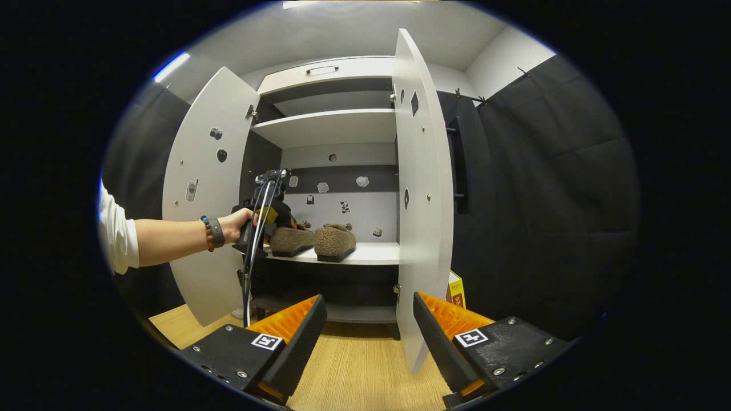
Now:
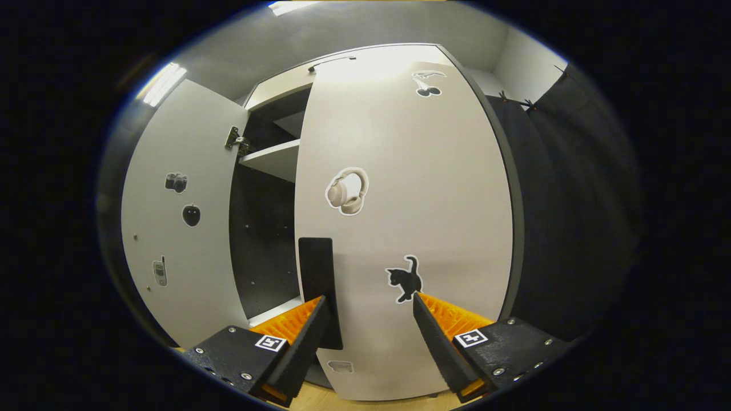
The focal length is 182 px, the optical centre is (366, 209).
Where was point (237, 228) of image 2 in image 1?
[244, 171]
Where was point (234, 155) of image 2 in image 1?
[249, 123]
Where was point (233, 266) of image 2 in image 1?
[238, 197]
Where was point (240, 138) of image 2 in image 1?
[254, 112]
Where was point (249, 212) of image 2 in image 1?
[252, 162]
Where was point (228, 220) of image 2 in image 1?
[241, 164]
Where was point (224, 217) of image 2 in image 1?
[239, 161]
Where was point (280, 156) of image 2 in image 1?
[281, 125]
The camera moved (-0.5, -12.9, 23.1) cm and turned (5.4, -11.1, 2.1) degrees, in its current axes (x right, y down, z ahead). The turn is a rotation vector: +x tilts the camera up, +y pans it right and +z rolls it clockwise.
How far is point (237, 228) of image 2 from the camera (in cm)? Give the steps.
Same point in image 1: (244, 171)
Lens distortion: too large to triangulate
Estimated depth ≈ 34.7 cm
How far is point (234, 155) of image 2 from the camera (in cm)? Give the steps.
Same point in image 1: (249, 123)
Lens distortion: too large to triangulate
Estimated depth ≈ 31.6 cm
